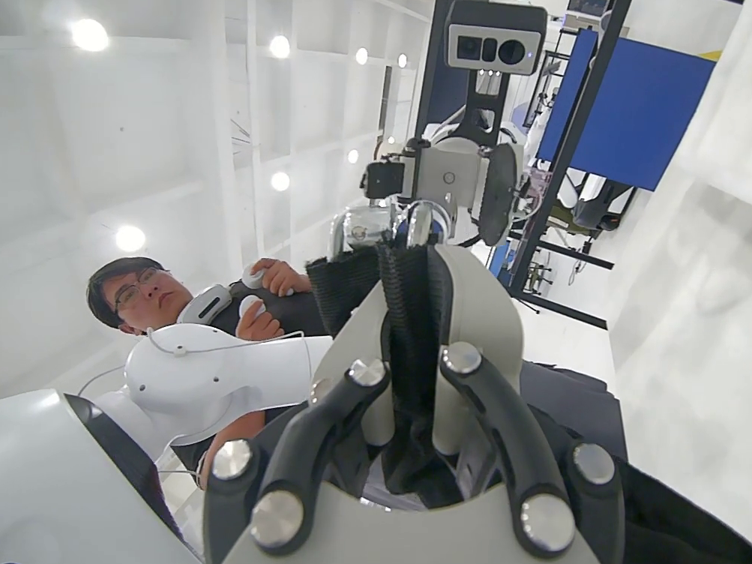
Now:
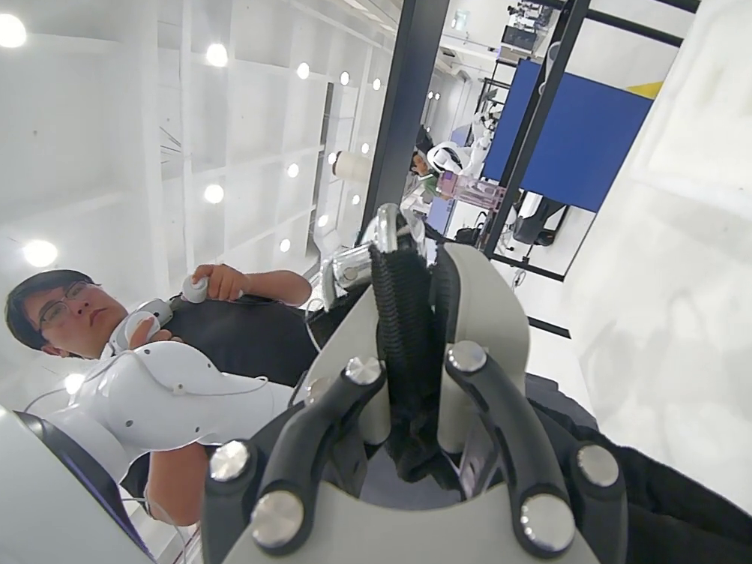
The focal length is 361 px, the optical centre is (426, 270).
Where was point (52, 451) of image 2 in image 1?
[93, 434]
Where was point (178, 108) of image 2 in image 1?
[247, 100]
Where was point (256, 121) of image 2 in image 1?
[317, 110]
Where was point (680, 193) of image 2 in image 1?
[725, 187]
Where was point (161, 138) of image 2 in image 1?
[232, 130]
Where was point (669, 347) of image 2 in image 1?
[705, 364]
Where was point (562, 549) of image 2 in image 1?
on the gripper
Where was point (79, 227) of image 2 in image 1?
[163, 214]
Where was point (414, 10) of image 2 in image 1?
out of view
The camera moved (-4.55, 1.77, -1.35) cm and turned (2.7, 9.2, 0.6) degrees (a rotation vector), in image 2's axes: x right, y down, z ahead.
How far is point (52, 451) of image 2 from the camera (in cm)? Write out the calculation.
Match in image 1: (93, 434)
Lens distortion: too large to triangulate
Depth by eye ≈ 25.9 cm
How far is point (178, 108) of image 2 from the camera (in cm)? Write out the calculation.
Match in image 1: (247, 100)
Lens distortion: small
Corrected for the turn = (247, 100) rotated by (-2.7, -9.2, -0.6) degrees = (171, 107)
Disparity in x = 171 - 178 = -7 px, too small to triangulate
Depth by eye ≈ 405.6 cm
